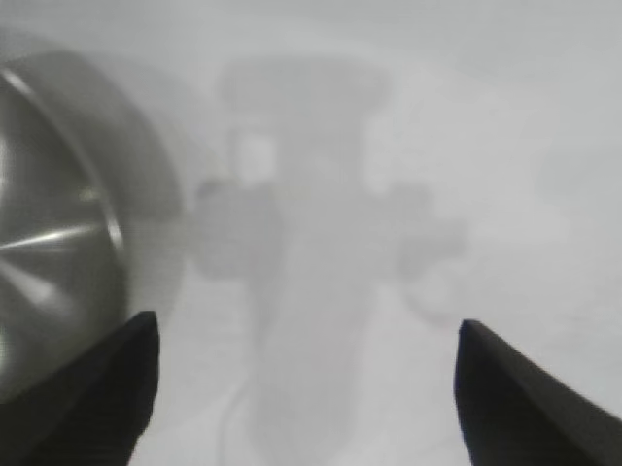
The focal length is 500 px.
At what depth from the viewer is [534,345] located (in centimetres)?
32.0

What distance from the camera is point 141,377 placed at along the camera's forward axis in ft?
0.351

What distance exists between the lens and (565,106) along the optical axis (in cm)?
32.3

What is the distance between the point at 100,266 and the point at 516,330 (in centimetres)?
26.1

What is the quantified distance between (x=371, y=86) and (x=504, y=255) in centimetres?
13.6

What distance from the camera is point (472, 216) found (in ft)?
1.037

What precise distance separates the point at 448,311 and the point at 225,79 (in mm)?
200

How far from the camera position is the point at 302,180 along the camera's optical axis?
0.308 meters

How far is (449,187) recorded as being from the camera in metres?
0.315

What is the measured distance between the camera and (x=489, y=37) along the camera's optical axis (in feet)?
1.047

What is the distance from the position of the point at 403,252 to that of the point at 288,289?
76mm

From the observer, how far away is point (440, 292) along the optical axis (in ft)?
1.035

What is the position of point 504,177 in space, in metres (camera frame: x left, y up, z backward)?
(-0.121, 0.029, -0.317)

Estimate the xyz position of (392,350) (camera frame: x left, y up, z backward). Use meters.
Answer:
(-0.049, -0.081, -0.313)

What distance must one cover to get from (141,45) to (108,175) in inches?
3.21

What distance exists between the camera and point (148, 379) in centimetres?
11.2

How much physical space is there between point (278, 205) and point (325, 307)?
70mm

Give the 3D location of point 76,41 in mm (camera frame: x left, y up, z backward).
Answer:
(142, 108, -300)
